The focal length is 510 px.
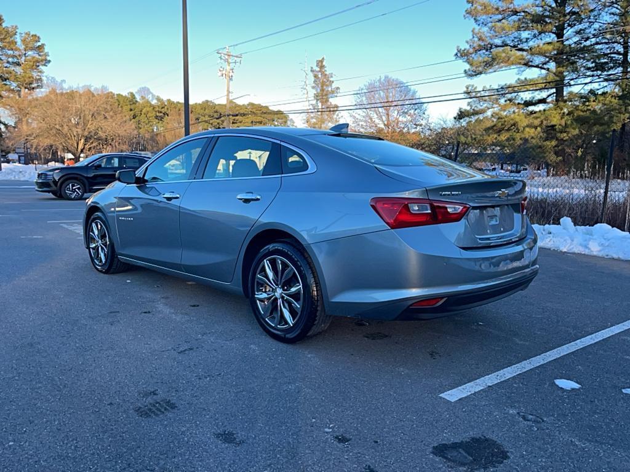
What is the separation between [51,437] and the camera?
255 cm

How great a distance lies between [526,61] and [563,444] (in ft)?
95.3

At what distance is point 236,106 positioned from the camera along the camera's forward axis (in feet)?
214

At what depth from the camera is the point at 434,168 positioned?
3811mm

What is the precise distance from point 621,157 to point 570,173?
1570 centimetres

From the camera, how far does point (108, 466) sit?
7.63ft

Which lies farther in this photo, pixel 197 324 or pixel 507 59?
pixel 507 59

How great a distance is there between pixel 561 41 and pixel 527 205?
2060 centimetres

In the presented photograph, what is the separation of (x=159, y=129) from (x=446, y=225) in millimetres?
68594

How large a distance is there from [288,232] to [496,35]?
28.5 meters

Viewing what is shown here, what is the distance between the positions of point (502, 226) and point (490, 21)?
28.7m

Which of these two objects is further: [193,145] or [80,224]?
[80,224]

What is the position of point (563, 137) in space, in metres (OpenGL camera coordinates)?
(13.20, 5.22, -26.97)

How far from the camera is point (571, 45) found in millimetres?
26734

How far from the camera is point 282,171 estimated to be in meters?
3.96

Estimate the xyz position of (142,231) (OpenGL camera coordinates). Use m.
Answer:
(-1.77, 0.05, -5.19)

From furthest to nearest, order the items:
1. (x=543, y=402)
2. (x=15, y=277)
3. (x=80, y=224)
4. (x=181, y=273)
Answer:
(x=80, y=224) > (x=15, y=277) > (x=181, y=273) > (x=543, y=402)

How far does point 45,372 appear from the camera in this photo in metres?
3.30

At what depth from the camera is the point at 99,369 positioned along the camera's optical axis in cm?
337

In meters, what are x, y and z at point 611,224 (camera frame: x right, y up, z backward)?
(5.67, 0.22, -9.68)

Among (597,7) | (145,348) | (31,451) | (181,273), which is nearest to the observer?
(31,451)

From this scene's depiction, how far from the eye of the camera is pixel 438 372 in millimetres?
3377

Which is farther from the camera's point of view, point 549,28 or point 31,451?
point 549,28
